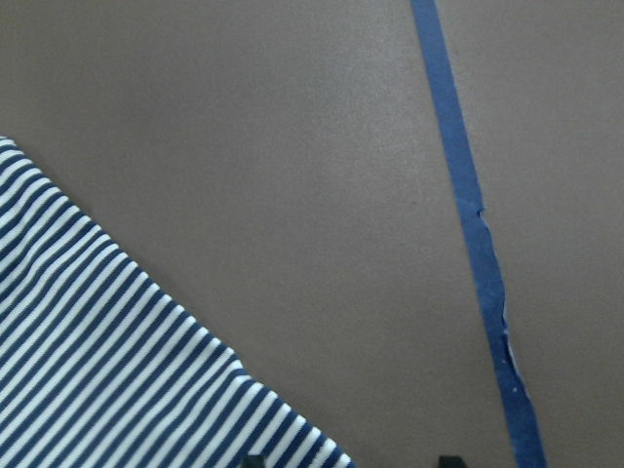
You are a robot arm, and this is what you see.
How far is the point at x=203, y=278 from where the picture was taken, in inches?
Roughly 7.0 in.

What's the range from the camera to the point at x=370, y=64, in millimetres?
191 mm, roughly.

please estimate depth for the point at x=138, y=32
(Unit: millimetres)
Close to 205 mm.

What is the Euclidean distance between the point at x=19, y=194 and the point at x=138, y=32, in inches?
I get 3.5 in.

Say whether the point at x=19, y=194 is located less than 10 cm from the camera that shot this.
No.

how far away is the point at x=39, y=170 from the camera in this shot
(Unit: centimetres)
It's roughly 19.0 cm from the lens.

